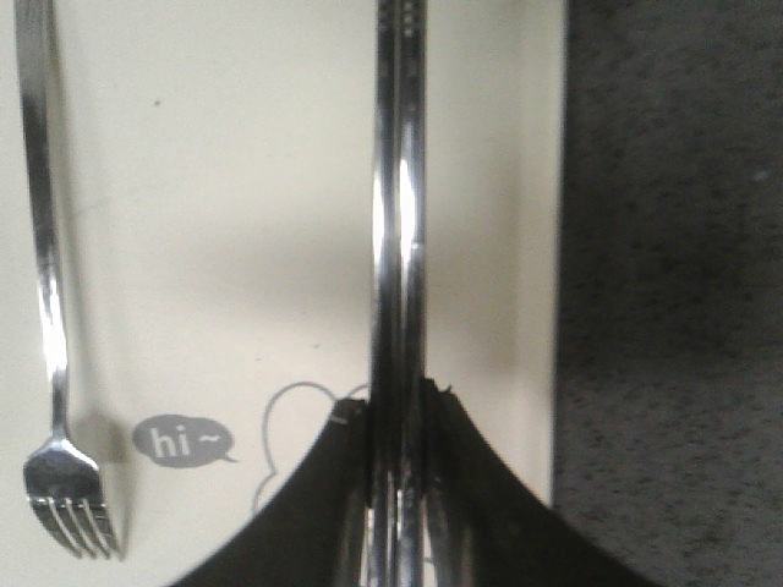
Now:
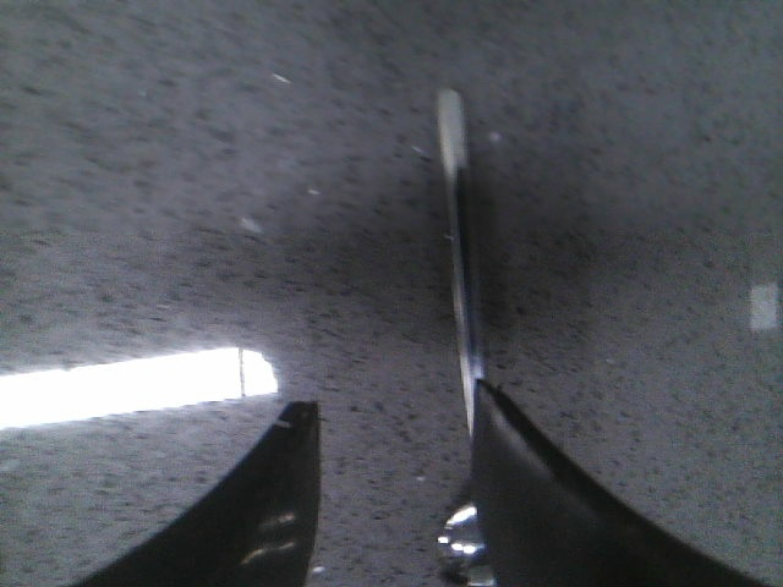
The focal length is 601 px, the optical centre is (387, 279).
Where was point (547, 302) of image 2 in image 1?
out of view
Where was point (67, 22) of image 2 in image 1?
out of view
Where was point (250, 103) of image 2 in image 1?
out of view
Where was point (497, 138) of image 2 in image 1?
out of view
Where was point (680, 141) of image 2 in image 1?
out of view
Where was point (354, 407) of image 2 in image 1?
out of view
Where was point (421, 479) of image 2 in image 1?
out of view
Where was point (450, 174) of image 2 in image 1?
out of view
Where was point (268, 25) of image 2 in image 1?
out of view
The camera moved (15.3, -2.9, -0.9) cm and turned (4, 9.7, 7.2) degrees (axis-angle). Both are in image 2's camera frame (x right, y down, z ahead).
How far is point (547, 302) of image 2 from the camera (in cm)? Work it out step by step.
Match in image 1: out of view, so can't triangulate
Estimated depth ≈ 21.8 cm
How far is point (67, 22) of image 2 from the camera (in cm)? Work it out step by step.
Match in image 1: out of view, so can't triangulate
Estimated depth ≈ 18.8 cm
